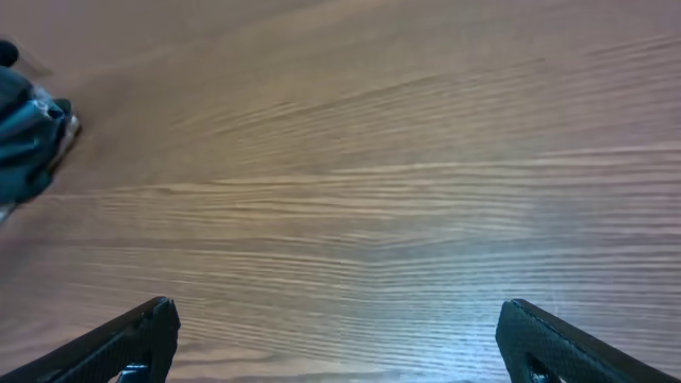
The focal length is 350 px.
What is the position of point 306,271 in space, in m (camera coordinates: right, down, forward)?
(-0.024, 0.064, 0.271)

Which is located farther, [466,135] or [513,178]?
[466,135]

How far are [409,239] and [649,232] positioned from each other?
0.480 ft

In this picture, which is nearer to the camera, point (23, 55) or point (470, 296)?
point (470, 296)

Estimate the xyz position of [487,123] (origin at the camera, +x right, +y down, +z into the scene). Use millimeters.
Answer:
(131, -58, 300)

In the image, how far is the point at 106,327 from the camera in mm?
72

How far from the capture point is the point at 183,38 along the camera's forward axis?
0.678 metres

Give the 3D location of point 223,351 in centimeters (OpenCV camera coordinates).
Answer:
(-8.4, 12.0, 25.5)

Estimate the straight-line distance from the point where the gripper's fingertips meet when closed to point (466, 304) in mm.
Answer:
153

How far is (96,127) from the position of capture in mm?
571

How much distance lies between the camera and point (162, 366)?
0.087 m

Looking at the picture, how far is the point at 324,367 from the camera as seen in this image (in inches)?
8.84

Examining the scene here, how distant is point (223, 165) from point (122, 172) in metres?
0.168

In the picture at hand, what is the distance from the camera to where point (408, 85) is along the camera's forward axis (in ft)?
1.202

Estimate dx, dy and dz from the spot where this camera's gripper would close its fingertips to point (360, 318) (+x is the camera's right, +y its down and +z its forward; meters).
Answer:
(0.016, 0.053, 0.141)

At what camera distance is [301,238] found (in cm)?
29.2

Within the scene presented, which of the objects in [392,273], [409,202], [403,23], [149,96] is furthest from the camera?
[149,96]

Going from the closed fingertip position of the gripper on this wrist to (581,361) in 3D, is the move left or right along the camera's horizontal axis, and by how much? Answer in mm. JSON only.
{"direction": "right", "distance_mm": 46}

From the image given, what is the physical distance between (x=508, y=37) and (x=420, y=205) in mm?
224

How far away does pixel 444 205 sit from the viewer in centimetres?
26.7

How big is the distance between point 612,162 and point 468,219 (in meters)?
0.107

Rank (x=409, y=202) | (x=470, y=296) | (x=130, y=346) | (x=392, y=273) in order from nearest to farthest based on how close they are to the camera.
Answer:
(x=130, y=346) < (x=470, y=296) < (x=392, y=273) < (x=409, y=202)

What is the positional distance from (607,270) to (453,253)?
3.46 inches

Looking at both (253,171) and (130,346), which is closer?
(130,346)

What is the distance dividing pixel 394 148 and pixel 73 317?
343mm

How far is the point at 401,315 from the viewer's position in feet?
0.749

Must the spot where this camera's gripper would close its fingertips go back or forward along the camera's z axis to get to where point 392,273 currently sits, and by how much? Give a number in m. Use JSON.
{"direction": "forward", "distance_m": 0.153}
